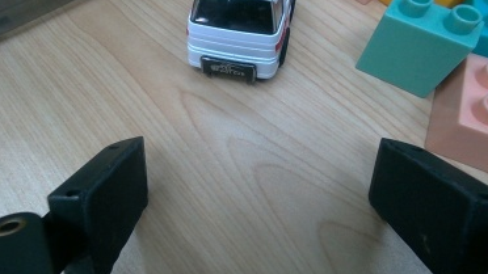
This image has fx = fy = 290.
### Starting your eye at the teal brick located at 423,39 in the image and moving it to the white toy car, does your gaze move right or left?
left

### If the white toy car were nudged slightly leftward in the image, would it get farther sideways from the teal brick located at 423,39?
yes

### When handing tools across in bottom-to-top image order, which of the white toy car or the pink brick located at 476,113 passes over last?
the white toy car

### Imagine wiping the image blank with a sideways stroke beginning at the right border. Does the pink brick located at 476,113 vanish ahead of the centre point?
yes

